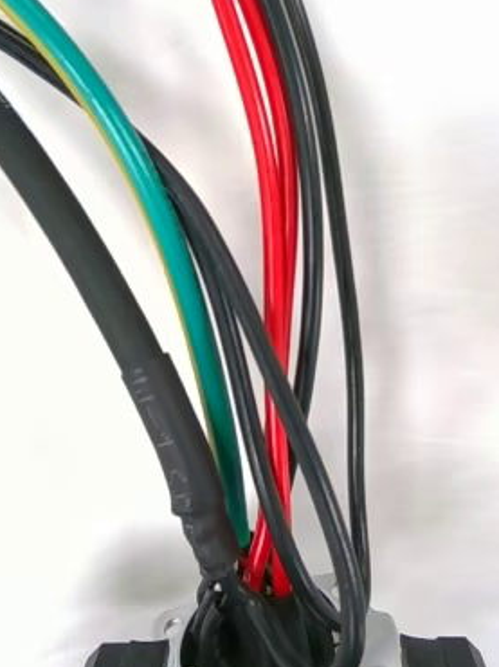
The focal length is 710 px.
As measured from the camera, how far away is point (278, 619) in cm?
9.7

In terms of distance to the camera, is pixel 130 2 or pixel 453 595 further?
pixel 453 595

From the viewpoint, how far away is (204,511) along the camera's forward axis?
83mm

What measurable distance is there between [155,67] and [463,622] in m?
0.104

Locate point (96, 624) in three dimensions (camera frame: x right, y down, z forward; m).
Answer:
(-0.024, 0.047, 0.114)

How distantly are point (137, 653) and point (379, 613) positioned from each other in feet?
0.120

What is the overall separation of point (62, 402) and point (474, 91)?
76mm

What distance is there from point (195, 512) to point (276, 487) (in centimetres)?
1.6

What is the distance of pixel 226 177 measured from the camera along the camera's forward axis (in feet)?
0.338

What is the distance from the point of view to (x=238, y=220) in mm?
105

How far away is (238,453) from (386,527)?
36 millimetres

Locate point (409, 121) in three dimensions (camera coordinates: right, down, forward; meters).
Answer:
(0.024, -0.031, 0.103)

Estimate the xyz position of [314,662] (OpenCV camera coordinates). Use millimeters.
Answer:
(9, 46, 97)

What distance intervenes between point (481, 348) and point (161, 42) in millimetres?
66

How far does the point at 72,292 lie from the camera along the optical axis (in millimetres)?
104

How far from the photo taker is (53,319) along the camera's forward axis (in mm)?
104

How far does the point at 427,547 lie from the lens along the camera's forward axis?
118 millimetres

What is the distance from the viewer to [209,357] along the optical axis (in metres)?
0.091

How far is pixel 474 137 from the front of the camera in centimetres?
10.4

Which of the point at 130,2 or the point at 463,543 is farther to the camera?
the point at 463,543
